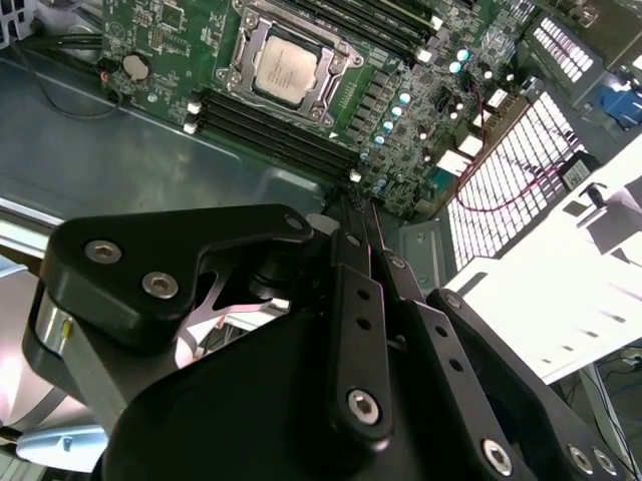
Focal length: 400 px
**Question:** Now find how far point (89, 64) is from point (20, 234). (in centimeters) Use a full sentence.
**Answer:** Measured in 3D, the distance from point (20, 234) to point (89, 64) is 17.9 cm.

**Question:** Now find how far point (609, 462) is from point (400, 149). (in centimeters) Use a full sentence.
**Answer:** Measured in 3D, the distance from point (400, 149) to point (609, 462) is 29.4 cm.

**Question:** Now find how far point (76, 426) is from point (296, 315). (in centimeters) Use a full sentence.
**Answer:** Measured in 3D, the distance from point (296, 315) to point (76, 426) is 36.1 cm.

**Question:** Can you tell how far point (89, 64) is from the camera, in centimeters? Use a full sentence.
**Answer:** Point (89, 64) appears at a camera distance of 34.8 cm.

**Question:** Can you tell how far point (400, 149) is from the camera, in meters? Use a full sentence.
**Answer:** Relative to the camera, point (400, 149) sits at a depth of 0.348 m.

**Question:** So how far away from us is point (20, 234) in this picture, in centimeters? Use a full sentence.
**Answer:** The z-distance from the camera to point (20, 234) is 25.3 cm.

